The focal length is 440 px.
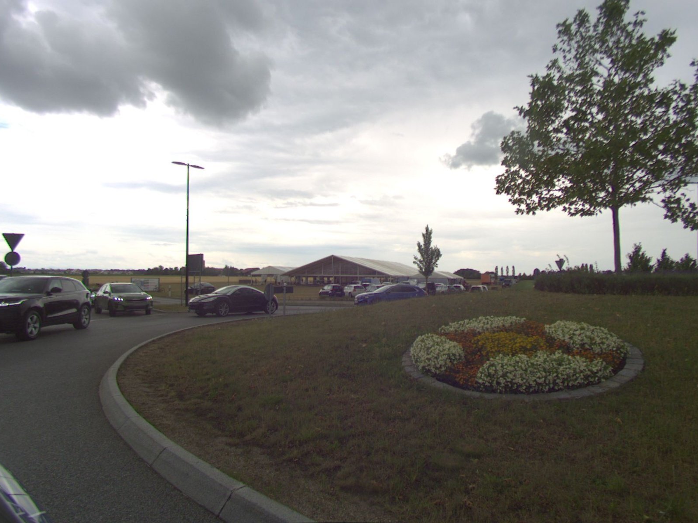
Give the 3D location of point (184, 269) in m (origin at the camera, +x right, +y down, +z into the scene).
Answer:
(-9.82, 0.44, 25.88)

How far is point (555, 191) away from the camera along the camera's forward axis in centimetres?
1210

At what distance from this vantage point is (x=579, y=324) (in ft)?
20.0

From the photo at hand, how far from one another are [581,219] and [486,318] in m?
6.22

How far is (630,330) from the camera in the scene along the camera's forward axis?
5.89 m

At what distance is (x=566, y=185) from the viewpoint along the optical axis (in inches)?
495

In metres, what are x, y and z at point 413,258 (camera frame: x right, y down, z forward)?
(4.76, -0.23, 32.28)

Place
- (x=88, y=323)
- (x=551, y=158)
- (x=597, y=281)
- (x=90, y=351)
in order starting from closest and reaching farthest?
(x=90, y=351), (x=597, y=281), (x=551, y=158), (x=88, y=323)

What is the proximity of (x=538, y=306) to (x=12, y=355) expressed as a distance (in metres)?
10.6

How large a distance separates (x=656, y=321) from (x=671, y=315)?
0.69m

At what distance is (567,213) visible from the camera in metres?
11.7

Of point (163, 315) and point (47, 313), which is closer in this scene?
point (47, 313)

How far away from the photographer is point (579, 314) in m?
7.23

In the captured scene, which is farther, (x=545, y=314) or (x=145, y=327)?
(x=145, y=327)

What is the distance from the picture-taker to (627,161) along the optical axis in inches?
441

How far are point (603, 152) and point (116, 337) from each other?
12988 mm

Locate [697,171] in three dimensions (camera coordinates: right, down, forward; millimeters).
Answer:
(7894, -1989, 9908)

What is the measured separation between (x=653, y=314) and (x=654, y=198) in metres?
4.89

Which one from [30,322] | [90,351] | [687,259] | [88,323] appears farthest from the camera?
[687,259]

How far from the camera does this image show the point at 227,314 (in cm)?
1887

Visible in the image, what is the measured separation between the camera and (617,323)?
6541mm

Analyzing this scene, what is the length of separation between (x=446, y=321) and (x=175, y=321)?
44.2 ft

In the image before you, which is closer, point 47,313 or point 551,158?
point 47,313
